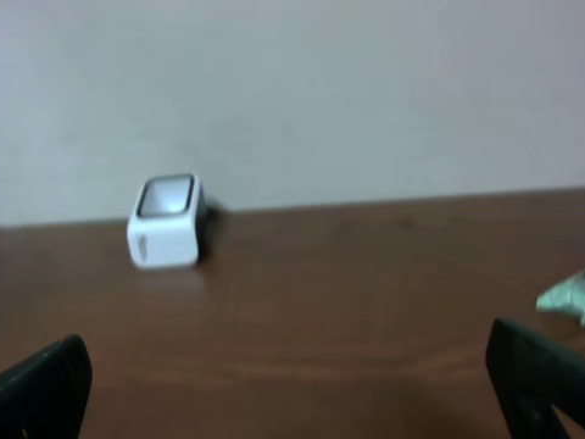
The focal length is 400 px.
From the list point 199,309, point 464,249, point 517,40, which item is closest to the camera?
point 199,309

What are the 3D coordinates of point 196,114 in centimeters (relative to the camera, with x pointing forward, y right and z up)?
(58.3, -14.3, 15.7)

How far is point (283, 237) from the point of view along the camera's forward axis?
0.554 meters

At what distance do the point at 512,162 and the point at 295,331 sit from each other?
43.1 cm

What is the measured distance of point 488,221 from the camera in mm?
539

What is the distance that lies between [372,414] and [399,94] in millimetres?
424

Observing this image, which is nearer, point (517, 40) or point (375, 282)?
point (375, 282)

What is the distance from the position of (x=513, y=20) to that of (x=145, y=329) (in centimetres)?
58.1

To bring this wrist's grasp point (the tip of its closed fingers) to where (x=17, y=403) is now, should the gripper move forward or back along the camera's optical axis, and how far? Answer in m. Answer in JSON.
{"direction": "back", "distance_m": 0.027}

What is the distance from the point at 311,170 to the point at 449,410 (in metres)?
0.397

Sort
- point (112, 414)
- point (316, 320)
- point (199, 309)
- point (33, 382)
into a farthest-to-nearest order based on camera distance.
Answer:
point (199, 309)
point (316, 320)
point (112, 414)
point (33, 382)

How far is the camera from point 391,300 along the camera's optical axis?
41.0cm

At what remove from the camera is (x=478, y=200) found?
600 mm

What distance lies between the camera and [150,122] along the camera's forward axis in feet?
1.944

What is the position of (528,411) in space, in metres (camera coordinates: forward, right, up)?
(0.084, 0.049, -0.040)

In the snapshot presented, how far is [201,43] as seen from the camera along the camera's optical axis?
1.773ft

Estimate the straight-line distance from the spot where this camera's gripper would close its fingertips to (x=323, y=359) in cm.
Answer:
26.7

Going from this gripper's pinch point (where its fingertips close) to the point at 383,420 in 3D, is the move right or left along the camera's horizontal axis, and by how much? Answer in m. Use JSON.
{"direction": "right", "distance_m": 0.070}

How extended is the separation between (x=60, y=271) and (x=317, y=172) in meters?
0.392

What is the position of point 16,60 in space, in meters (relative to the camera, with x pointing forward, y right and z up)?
(0.563, -0.408, 0.235)

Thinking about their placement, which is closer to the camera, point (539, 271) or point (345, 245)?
point (539, 271)

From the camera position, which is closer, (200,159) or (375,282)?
(375,282)

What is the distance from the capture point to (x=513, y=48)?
0.527 m

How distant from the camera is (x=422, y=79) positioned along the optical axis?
0.549 metres

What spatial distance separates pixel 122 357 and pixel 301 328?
0.173 m

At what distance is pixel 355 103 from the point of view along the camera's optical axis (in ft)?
1.855

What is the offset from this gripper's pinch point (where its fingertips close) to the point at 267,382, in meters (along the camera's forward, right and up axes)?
(0.234, -0.017, -0.101)
